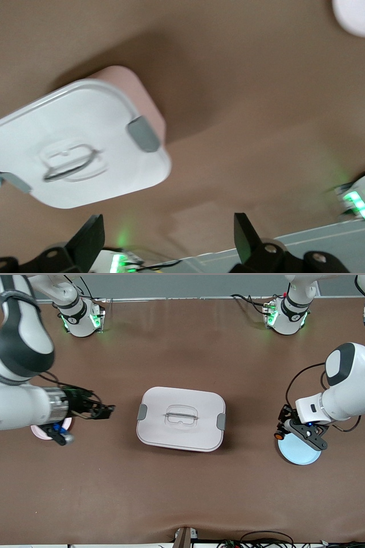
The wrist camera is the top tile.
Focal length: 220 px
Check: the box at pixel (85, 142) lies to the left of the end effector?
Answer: yes
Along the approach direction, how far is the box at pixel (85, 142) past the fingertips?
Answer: 22.0 centimetres
